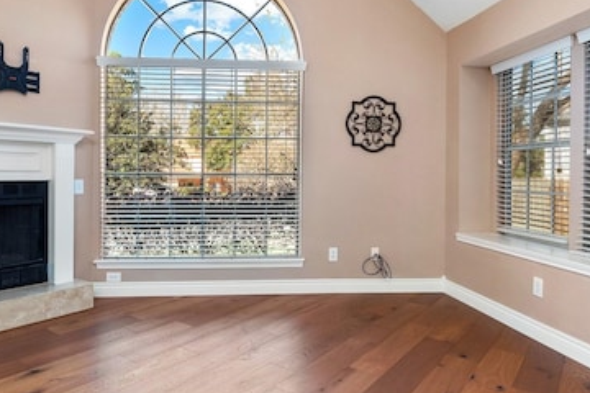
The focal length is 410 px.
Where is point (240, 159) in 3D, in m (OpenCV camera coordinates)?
(-0.53, -0.35, 3.73)

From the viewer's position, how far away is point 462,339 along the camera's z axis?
297 cm

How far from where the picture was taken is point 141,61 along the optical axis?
3.47 m

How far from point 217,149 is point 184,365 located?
6.39ft

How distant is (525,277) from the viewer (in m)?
3.18

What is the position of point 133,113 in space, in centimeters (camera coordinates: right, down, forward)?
(-146, -75, 351)

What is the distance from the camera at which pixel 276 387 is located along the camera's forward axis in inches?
85.9

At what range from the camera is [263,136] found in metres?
3.74

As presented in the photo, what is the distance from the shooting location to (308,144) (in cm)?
377

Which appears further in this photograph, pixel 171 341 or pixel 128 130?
pixel 128 130

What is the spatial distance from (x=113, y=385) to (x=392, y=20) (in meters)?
3.63

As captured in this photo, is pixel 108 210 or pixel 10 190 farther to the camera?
pixel 108 210

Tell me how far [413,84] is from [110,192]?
294cm

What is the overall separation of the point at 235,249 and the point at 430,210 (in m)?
1.85

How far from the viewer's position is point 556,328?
292 cm

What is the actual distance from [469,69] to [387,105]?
0.77 metres

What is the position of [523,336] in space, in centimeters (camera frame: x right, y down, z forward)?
(156, 97, 310)

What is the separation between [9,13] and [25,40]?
0.67 ft

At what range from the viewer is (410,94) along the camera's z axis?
391cm

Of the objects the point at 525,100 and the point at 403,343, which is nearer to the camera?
the point at 403,343

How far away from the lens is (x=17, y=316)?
9.10 ft
